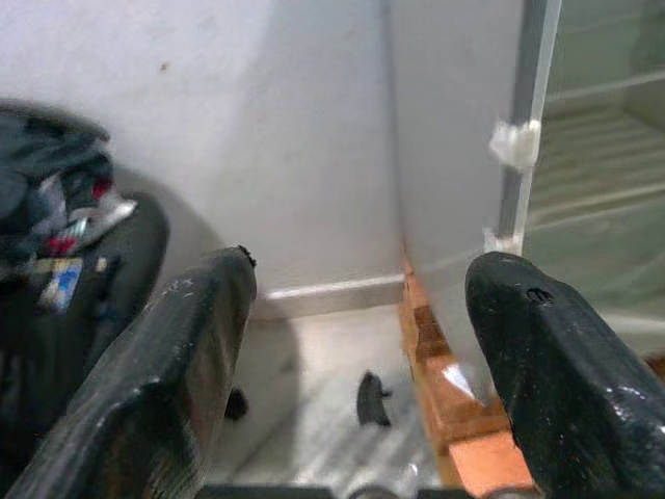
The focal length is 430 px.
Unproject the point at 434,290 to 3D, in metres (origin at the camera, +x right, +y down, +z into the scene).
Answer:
(0.187, 0.071, 0.788)

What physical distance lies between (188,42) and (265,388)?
2.416 ft

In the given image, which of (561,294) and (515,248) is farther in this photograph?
(515,248)

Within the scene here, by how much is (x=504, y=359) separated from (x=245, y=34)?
2.621 ft

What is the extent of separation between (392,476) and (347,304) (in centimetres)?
42.8

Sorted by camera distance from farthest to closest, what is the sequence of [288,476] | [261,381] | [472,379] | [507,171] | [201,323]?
[261,381], [288,476], [472,379], [507,171], [201,323]

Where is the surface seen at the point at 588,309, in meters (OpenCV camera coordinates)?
(0.042, 0.009, 0.070)

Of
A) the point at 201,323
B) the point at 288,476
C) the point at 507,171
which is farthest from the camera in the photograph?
the point at 288,476

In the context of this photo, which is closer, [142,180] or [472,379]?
[472,379]

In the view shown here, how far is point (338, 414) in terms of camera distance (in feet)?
3.019

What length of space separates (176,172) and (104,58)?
238 mm

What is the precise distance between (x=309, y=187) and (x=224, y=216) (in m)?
0.203

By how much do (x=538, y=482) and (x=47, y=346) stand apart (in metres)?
0.563

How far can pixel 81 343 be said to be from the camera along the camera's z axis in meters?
0.526

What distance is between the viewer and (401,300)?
1113 millimetres

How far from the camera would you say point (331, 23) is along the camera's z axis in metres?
0.739

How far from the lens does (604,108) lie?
2.461 feet

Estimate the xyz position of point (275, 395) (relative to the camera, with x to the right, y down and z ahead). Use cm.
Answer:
(-13.2, 32.6, 97.2)

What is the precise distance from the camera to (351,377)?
98.0 centimetres

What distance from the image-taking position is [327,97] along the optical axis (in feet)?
2.692

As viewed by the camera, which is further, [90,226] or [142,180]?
[142,180]

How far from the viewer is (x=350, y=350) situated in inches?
40.75

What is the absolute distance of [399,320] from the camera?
108.3cm
